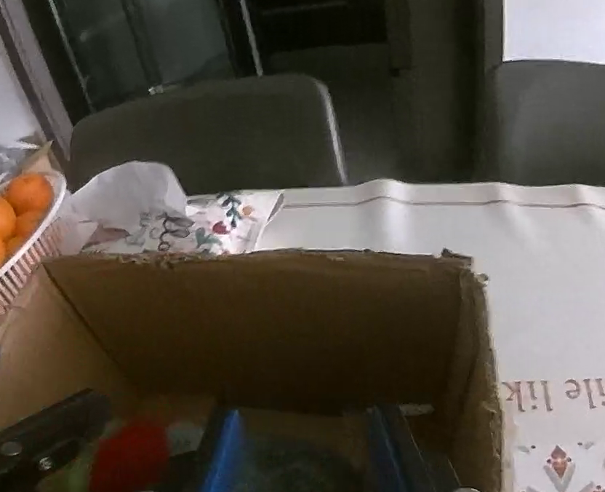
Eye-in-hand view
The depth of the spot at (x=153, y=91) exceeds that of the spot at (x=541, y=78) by 1.00 metres.
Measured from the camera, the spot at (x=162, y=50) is 1.35 metres away.
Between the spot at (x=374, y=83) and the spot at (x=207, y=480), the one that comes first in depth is the spot at (x=207, y=480).
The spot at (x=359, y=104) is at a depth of 2.25 metres.
